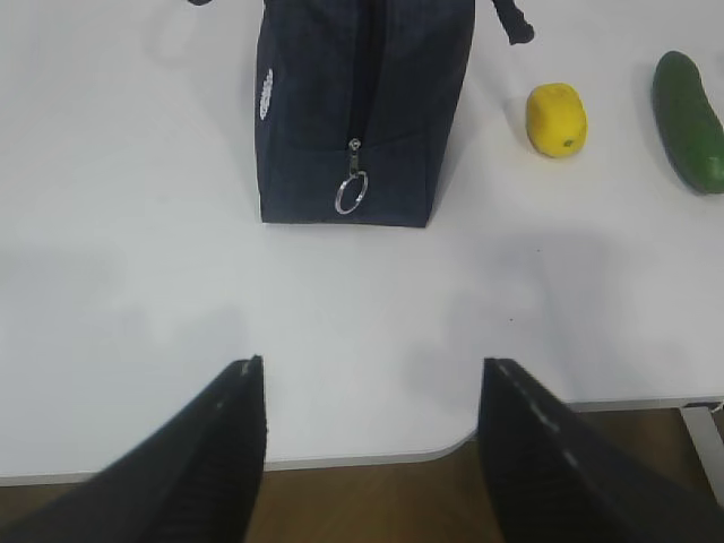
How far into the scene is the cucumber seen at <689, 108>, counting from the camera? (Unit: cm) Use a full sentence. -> The distance from the camera to the cucumber seen at <689, 108> is 48.4 centimetres.
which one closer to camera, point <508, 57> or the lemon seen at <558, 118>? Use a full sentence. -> For point <508, 57> versus the lemon seen at <558, 118>, closer to the camera is the lemon seen at <558, 118>.
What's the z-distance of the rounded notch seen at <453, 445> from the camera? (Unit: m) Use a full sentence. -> The estimated depth of the rounded notch seen at <453, 445> from the camera is 0.343 metres.
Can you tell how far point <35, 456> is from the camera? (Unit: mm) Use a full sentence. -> The z-distance from the camera to point <35, 456> is 325 millimetres.
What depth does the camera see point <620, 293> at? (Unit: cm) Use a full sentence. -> The depth of point <620, 293> is 41.0 centimetres.
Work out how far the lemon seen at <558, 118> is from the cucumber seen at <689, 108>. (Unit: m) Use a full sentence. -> As the crow flies, the lemon seen at <558, 118> to the cucumber seen at <689, 108> is 0.122 metres.
